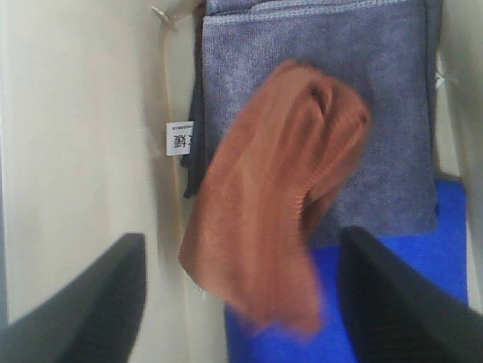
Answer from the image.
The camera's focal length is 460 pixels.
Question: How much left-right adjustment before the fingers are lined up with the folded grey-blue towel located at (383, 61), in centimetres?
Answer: right by 10.1 cm

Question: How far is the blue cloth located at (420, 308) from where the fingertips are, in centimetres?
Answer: 5.1 cm

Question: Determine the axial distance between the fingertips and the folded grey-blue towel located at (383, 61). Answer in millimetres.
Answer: 200 mm

